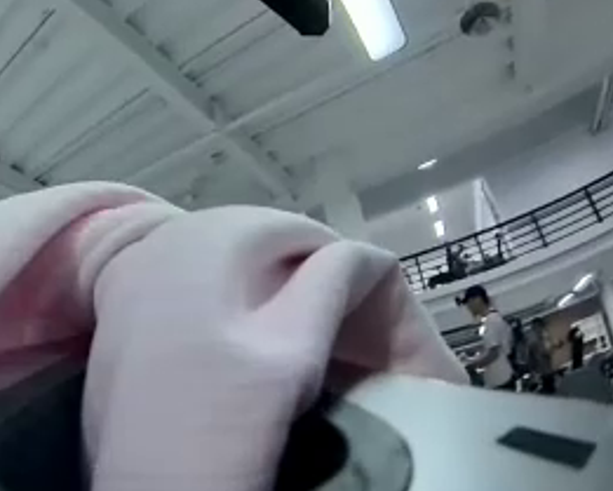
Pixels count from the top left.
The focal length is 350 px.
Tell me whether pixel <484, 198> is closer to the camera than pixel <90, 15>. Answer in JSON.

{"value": false}

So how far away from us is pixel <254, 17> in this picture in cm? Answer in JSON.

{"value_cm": 159}

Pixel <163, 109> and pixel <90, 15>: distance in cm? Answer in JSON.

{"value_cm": 89}

